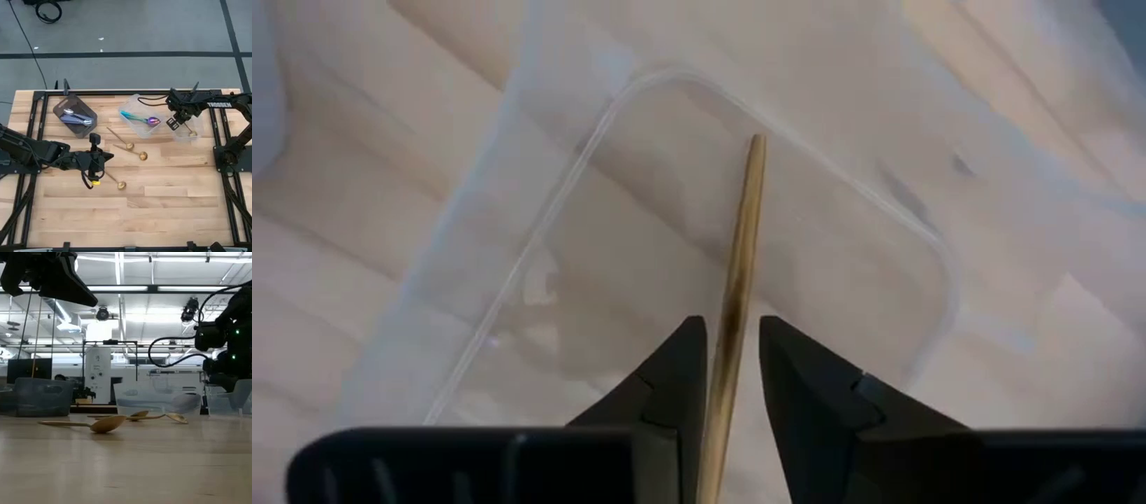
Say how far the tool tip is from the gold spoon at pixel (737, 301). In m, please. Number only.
0.018

